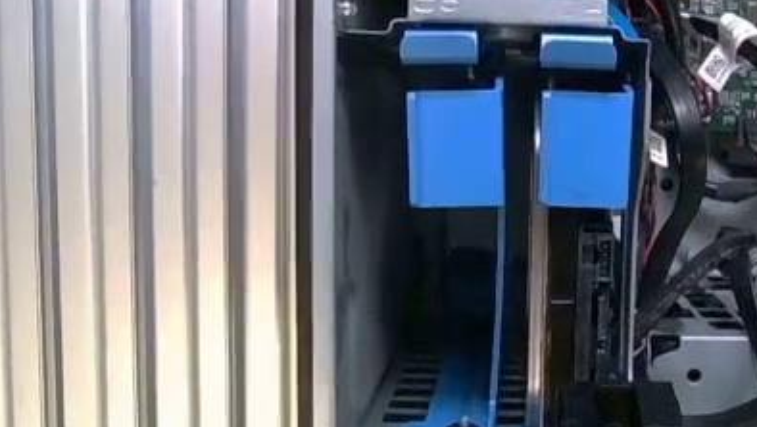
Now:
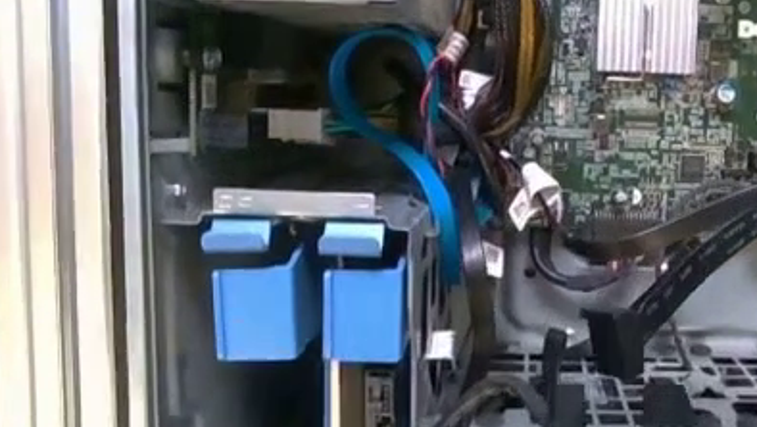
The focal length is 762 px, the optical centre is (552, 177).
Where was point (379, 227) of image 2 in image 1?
[609, 40]
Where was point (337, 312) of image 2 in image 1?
[554, 144]
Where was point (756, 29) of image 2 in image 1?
out of view
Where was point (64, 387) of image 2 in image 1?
[137, 322]
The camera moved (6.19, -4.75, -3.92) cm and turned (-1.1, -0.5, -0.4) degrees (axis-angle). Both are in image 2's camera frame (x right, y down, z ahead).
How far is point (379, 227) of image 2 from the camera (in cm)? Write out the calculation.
Match in image 1: (609, 40)
Lens distortion: small
With the camera's turn undone = (609, 40) rotated by (1.1, 0.5, 0.4) degrees = (617, 25)
Parallax in x = 617 - 379 = 238 px
Pixels from centre = 617 - 552 = 65 px
Depth = (focal length · move right - pixels from centre · move ahead) / parallax = (762 · 6.19 - 65 · (-3.92)) / 238 = (4716.78 - (-254.8)) / 238 = 4971.58 / 238 = 20.9 cm
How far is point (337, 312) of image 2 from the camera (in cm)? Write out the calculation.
Match in image 1: (554, 144)
Lens distortion: small
With the camera's turn undone = (554, 144) rotated by (1.1, 0.5, 0.4) degrees = (561, 129)
Parallax in x = 561 - 337 = 224 px
Pixels from centre = 561 - 552 = 9 px
Depth = (focal length · move right - pixels from centre · move ahead) / parallax = (762 · 6.19 - 9 · (-3.92)) / 224 = (4716.78 - (-35.28)) / 224 = 4752.06 / 224 = 21.2 cm
